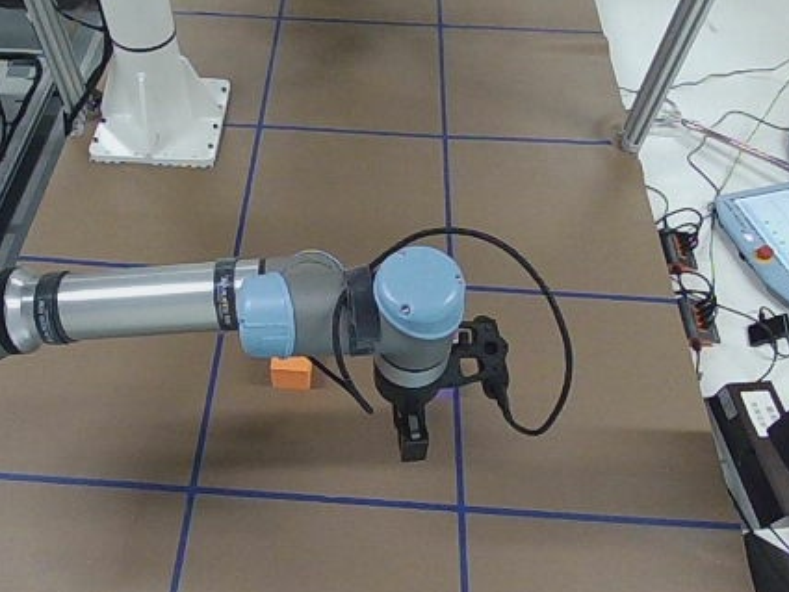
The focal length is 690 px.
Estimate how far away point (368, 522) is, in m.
0.990
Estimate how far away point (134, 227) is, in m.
1.311
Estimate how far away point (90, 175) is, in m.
1.392
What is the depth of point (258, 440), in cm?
106.4
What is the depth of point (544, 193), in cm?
136.9
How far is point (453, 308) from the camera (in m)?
0.557
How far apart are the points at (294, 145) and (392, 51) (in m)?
0.398
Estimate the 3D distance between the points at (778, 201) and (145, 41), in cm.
134.4
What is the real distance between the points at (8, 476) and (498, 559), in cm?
72.9
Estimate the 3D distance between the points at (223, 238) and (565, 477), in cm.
72.5
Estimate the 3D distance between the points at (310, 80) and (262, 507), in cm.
98.4
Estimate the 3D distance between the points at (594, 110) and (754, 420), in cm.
73.7
